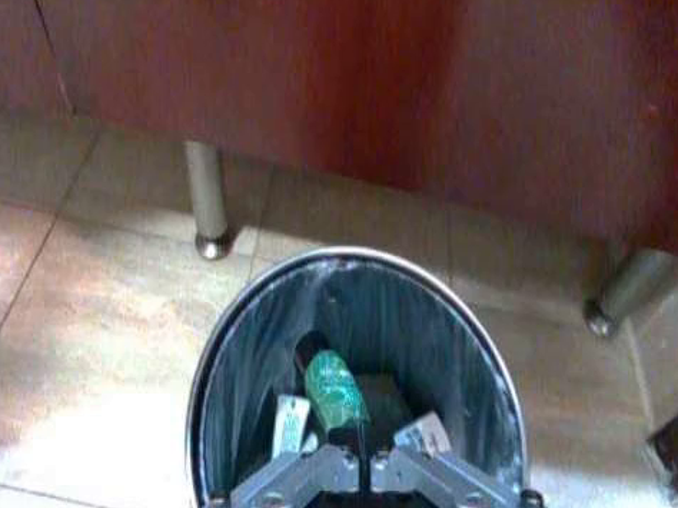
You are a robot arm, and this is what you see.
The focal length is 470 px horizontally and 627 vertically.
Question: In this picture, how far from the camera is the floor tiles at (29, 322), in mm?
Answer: 593 mm

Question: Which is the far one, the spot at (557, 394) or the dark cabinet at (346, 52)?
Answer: The spot at (557, 394)

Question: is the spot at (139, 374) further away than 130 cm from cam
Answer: No

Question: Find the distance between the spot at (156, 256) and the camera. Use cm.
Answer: 66.5 cm

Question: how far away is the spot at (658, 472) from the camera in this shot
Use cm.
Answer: 58.5 cm

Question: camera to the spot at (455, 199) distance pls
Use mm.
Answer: 525 mm

